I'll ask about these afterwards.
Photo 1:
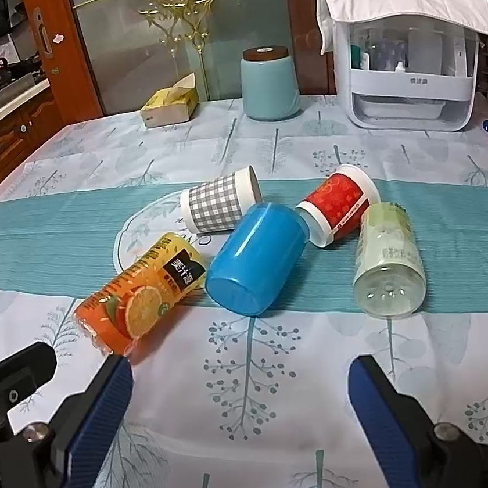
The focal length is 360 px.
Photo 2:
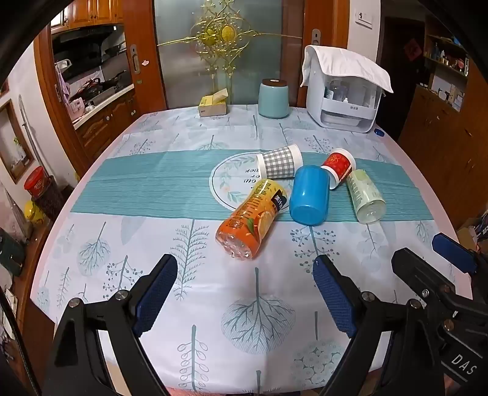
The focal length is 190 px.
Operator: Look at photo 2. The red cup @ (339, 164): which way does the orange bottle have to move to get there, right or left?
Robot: right
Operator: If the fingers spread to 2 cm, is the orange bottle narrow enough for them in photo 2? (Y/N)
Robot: N
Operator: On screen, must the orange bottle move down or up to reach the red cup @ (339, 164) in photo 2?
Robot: up
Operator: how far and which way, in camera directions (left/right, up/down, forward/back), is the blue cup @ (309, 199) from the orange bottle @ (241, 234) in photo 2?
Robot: right by 10.8 cm / up by 4.7 cm / forward by 4.6 cm
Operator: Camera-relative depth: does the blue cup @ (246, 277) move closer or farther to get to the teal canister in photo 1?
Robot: farther
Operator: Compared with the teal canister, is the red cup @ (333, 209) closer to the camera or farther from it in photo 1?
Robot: closer
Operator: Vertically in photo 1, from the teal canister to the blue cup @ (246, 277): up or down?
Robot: down
